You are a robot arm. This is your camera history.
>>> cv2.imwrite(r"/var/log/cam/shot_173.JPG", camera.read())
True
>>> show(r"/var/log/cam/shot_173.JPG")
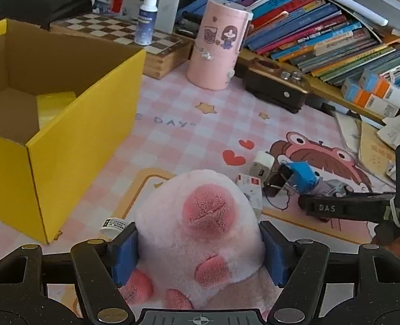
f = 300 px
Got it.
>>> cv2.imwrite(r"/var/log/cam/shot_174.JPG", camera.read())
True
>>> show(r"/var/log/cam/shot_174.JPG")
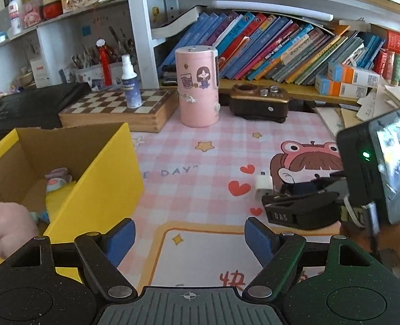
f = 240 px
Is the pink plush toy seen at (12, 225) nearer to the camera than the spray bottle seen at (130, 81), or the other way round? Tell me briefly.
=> I'd say the pink plush toy.
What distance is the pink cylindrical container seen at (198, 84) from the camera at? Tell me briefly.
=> It's 43.9 centimetres away.
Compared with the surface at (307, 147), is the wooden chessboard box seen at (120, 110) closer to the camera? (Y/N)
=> N.
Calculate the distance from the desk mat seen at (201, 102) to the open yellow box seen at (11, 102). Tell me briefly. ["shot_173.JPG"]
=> About 30.9 centimetres apart.
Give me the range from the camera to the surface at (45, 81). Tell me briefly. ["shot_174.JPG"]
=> Around 72.0 centimetres.
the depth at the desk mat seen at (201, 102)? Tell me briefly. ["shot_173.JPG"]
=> 50.4 centimetres or so.
